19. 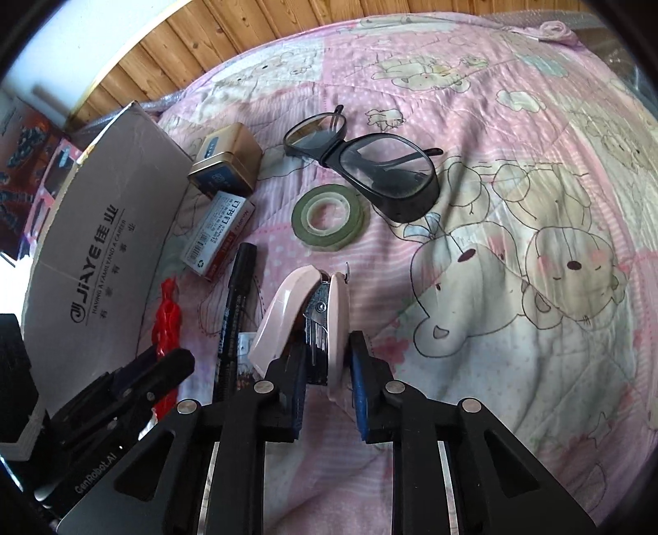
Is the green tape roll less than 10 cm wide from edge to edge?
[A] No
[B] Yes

[B] Yes

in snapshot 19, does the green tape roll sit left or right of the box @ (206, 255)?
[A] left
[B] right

[B] right

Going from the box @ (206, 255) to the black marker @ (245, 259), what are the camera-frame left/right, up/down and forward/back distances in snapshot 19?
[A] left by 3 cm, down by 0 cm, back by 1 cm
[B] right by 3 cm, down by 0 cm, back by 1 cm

[B] right by 3 cm, down by 0 cm, back by 1 cm

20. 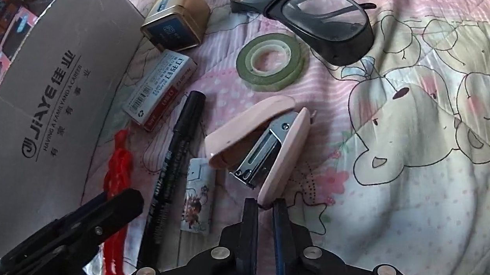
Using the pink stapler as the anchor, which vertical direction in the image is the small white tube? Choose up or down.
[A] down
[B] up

[A] down

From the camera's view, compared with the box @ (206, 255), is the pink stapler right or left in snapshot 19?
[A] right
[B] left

[A] right

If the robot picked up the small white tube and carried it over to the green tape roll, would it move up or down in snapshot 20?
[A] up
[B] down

[A] up

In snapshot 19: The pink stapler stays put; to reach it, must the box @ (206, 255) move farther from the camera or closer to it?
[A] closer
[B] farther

[A] closer

